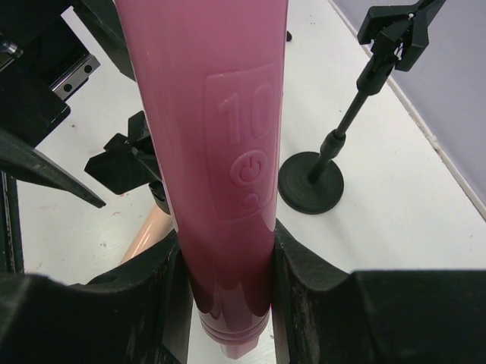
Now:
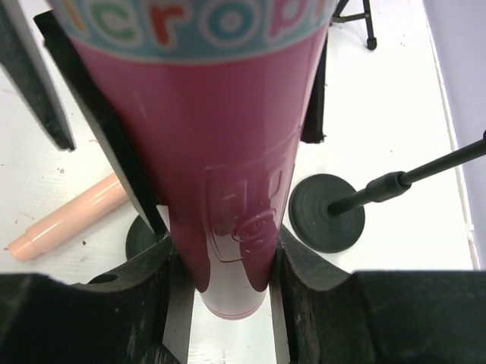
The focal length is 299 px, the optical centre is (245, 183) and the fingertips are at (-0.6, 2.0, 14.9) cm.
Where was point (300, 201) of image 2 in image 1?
[285, 184]
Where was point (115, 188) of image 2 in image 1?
[152, 227]
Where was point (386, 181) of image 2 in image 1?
[328, 141]
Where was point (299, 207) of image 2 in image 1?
[286, 188]
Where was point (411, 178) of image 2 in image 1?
[341, 130]
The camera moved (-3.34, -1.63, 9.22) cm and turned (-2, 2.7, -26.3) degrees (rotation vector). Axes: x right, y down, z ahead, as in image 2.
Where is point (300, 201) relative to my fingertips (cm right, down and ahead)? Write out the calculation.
In image 1: (285, 184)
Lens distortion: small
Without the rotation = (285, 184) rotated by (2, -2.7, 26.3) degrees = (269, 188)
Disparity in x = 269 - 300 = -31 px
Pixels from centre = 269 - 245 = 24 px
Depth = (focal length × move right - pixels from centre × move ahead) / disparity = (299 × (-3.34) - 24 × 9.22) / (-31) = (-998.66 - 221.28) / (-31) = -1219.94 / (-31) = 39.4 cm
Right of the camera = (x - centre x) × depth / focal length = (300 - 245) × 39.4 / 299 = 7.2 cm
Down from the camera = (y - centre y) × depth / focal length = (201 - 183) × 39.4 / 299 = 2.4 cm
Offset = (right, down, depth) - fingertips = (7.2, 2.4, 39.4) - (-0.6, 2.0, 14.9) = (7.8, 0.4, 24.5) cm
Would the fingertips close on that exact spot? no
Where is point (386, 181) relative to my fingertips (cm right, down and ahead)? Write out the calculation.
In image 1: (328, 141)
Lens distortion: small
Without the rotation = (328, 141) rotated by (2, -2.7, 26.3) degrees = (326, 169)
Disparity in x = 326 - 386 = -60 px
Pixels from centre = 326 - 245 = 81 px
Depth = (focal length × move right - pixels from centre × move ahead) / disparity = (299 × (-3.34) - 81 × 9.22) / (-60) = (-998.66 - 746.82) / (-60) = -1745.48 / (-60) = 29.1 cm
Right of the camera ≈ 14.0 cm
Down from the camera ≈ -0.2 cm
Offset = (right, down, depth) - fingertips = (14.0, -0.2, 29.1) - (-0.6, 2.0, 14.9) = (14.6, -2.2, 14.2) cm
Would the fingertips close on that exact spot? no
